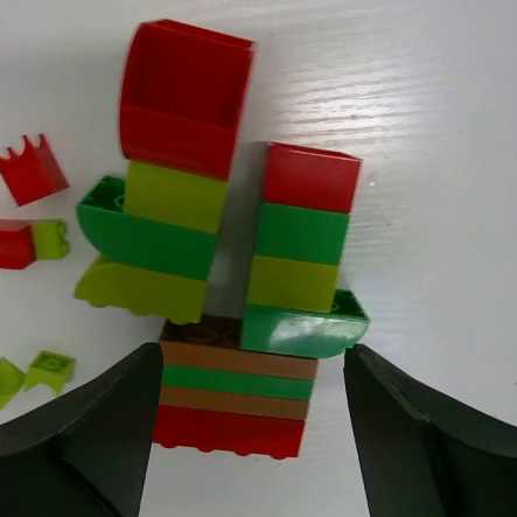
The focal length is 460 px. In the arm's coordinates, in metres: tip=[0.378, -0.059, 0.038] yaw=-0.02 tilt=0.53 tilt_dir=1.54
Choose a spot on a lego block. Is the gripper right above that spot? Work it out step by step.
Lego block: at (186, 78)
Going straight down, the gripper lands at: (252, 322)
Offset right in the image ~ -0.017 m
Offset up in the image ~ 0.082 m
Image right, in the arm's axes = (cos(yaw), sin(yaw)) = (cos(-0.02), sin(-0.02)) = (1.000, -0.020)
Image up, in the arm's axes = (-sin(yaw), cos(yaw)) = (0.020, 1.000)
Move = offset right * image right + offset up * image up = -0.017 * (1.000, -0.020) + 0.082 * (0.020, 1.000) = (-0.015, 0.082) m
Goal = tip + move = (0.378, -0.059) + (-0.015, 0.082) = (0.363, 0.023) m
Distance to move = sqrt((-0.015)**2 + 0.082**2) = 0.083 m
Lined up (within 0.02 m)? 0.083 >= 0.02, so no
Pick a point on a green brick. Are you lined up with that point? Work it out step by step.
Green brick: at (292, 232)
Going straight down, the gripper lands at: (252, 322)
Offset right in the image ~ 0.014 m
Offset up in the image ~ 0.033 m
Image right, in the arm's axes = (cos(yaw), sin(yaw)) = (cos(-0.02), sin(-0.02)) = (1.000, -0.020)
Image up, in the arm's axes = (-sin(yaw), cos(yaw)) = (0.020, 1.000)
Move = offset right * image right + offset up * image up = 0.014 * (1.000, -0.020) + 0.033 * (0.020, 1.000) = (0.015, 0.033) m
Goal = tip + move = (0.378, -0.059) + (0.015, 0.033) = (0.393, -0.026) m
Distance to move = sqrt(0.015**2 + 0.033**2) = 0.036 m
Lined up (within 0.02 m)? 0.036 >= 0.02, so no
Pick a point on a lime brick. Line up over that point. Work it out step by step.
Lime brick: at (165, 195)
Going straight down, the gripper lands at: (252, 322)
Offset right in the image ~ -0.027 m
Offset up in the image ~ 0.048 m
Image right, in the arm's axes = (cos(yaw), sin(yaw)) = (cos(-0.02), sin(-0.02)) = (1.000, -0.020)
Image up, in the arm's axes = (-sin(yaw), cos(yaw)) = (0.020, 1.000)
Move = offset right * image right + offset up * image up = -0.027 * (1.000, -0.020) + 0.048 * (0.020, 1.000) = (-0.026, 0.049) m
Goal = tip + move = (0.378, -0.059) + (-0.026, 0.049) = (0.352, -0.010) m
Distance to move = sqrt((-0.026)**2 + 0.049**2) = 0.055 m
Lined up to begin with (within 0.02 m)? 0.055 >= 0.02, so no
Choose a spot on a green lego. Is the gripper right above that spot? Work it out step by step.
Green lego: at (1, 382)
Going straight down, the gripper lands at: (252, 322)
Offset right in the image ~ -0.112 m
Offset up in the image ~ -0.038 m
Image right, in the arm's axes = (cos(yaw), sin(yaw)) = (cos(-0.02), sin(-0.02)) = (1.000, -0.020)
Image up, in the arm's axes = (-sin(yaw), cos(yaw)) = (0.020, 1.000)
Move = offset right * image right + offset up * image up = -0.112 * (1.000, -0.020) + (-0.038) * (0.020, 1.000) = (-0.113, -0.036) m
Goal = tip + move = (0.378, -0.059) + (-0.113, -0.036) = (0.265, -0.095) m
Distance to move = sqrt((-0.113)**2 + (-0.036)**2) = 0.119 m
Lined up (within 0.02 m)? 0.119 >= 0.02, so no
